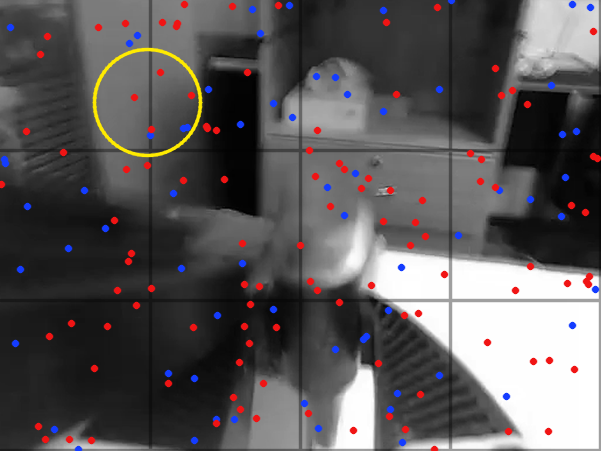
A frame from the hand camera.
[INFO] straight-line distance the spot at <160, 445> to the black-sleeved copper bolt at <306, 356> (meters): 0.05
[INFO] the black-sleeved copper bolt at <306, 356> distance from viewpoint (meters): 0.12
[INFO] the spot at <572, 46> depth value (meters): 1.80
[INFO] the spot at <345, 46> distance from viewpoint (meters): 1.39
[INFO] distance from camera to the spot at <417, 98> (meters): 1.39
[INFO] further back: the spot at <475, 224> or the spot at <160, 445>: spot at <475, 224>
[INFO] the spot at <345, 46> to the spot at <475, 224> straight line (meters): 0.59
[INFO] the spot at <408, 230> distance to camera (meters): 1.24
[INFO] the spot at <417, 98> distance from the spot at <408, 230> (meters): 0.39
